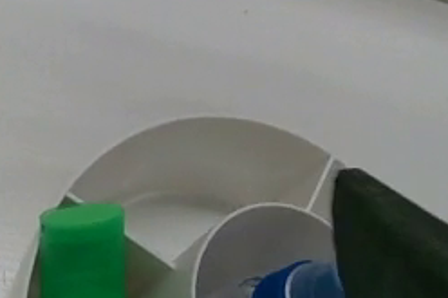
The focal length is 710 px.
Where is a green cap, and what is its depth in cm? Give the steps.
Position in the image: (84, 242)
Endpoints: (40, 264), (123, 264)
Apparent size = 123 - 40 = 83 px
Actual size ≈ 2.5 cm
Depth = focal length · actual size / apparent size = 710 · 2.5 / 83 = 21.4 cm
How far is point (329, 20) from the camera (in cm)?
43.9
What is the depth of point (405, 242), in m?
0.102
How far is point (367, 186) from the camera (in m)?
0.126
